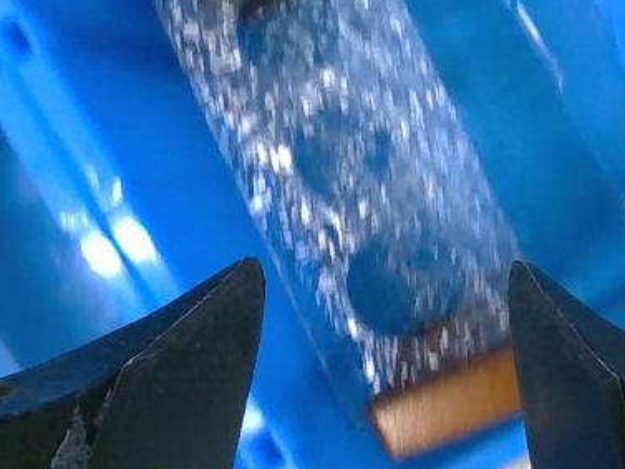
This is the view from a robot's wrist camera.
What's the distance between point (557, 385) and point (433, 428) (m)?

Somewhere around 0.116 m.

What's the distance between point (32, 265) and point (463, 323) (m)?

Somewhere around 0.213 m.

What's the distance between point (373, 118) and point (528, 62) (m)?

Somewhere around 0.092 m.

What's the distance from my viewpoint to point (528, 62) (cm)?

26.0 cm, roughly.

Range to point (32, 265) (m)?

Maybe 0.326 m.

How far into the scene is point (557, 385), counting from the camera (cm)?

Around 9.8 cm.

